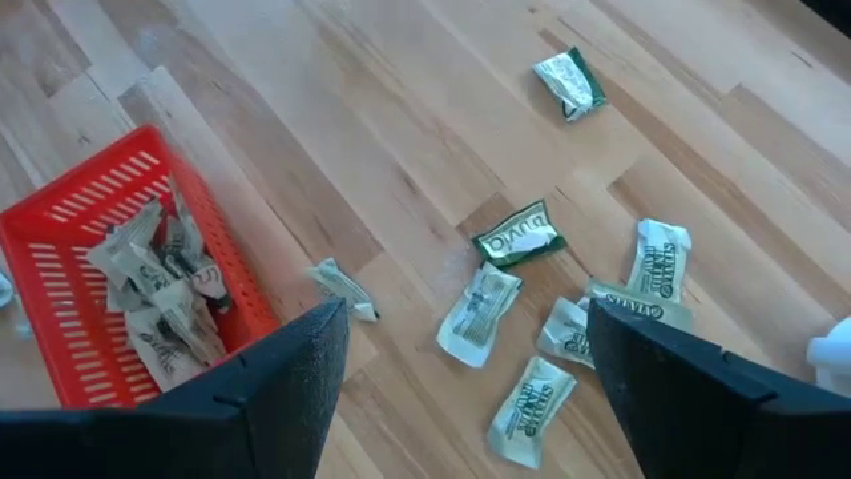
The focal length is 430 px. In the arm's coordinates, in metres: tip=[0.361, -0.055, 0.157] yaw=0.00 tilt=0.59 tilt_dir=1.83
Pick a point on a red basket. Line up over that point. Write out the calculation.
Red basket: at (55, 225)
Where the gripper would land: (493, 324)
Gap right in the picture ≈ -0.278 m
Gap up in the picture ≈ 0.062 m
Picture right, in the arm's axes = (cos(yaw), sin(yaw)) = (cos(0.00), sin(0.00)) = (1.000, 0.000)
Picture up, in the arm's axes = (-sin(yaw), cos(yaw)) = (0.000, 1.000)
Move = gap right * picture right + gap up * picture up = -0.278 * (1.000, 0.000) + 0.062 * (0.000, 1.000) = (-0.278, 0.062) m
Target = tip + move = (0.361, -0.055) + (-0.278, 0.062) = (0.083, 0.007) m
Length of the move = sqrt((-0.278)^2 + 0.062^2) = 0.285 m
Lined up before moving (within 0.02 m)? 0.285 >= 0.02, so no
